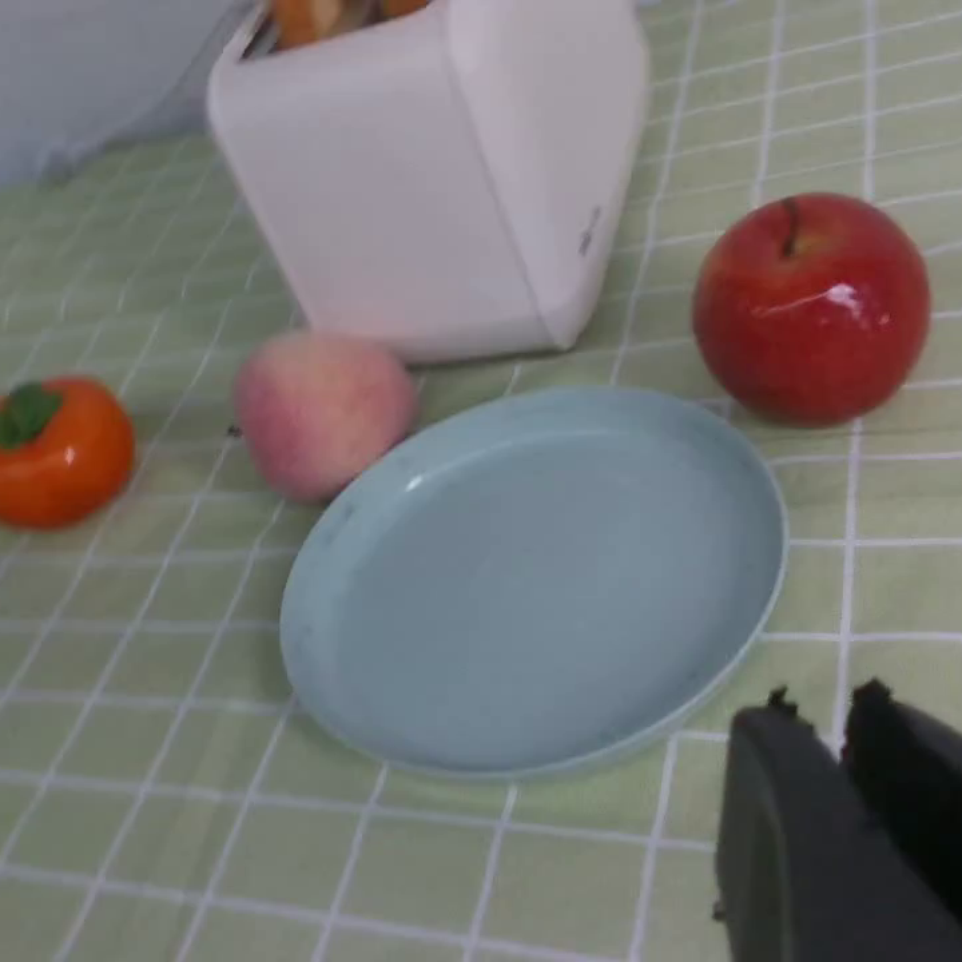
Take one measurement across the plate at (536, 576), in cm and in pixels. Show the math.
True span ~ 18.6 cm
Edges: (281, 632), (786, 536)
Apparent span = sqrt((786 - 281)**2 + (632 - 536)**2) = 514 px
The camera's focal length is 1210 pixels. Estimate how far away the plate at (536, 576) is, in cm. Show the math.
Depth = focal length * true span / apparent span = 1210 * 18.6 / 514 = 43.8 cm
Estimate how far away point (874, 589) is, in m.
0.39
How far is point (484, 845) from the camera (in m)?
0.38
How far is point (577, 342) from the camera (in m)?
0.55
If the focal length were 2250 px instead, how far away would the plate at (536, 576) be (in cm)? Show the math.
Depth = focal length * true span / apparent span = 2250 * 18.6 / 514 = 81.4 cm
